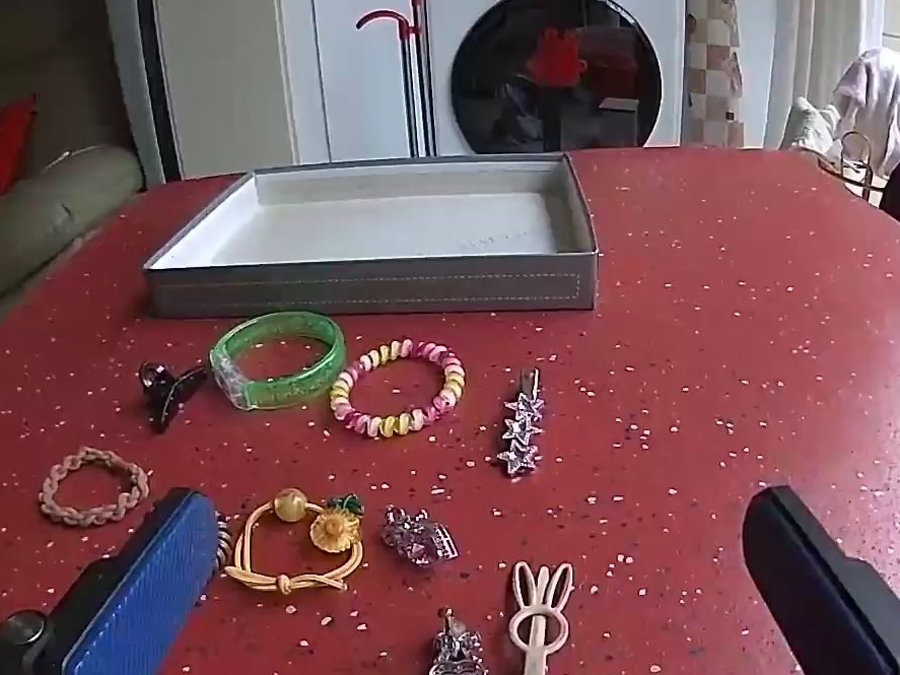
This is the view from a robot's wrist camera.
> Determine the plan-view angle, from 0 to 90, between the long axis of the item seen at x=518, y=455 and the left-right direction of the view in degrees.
77 degrees.
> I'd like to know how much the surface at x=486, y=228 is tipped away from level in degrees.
2 degrees.
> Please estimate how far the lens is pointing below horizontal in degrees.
32 degrees.
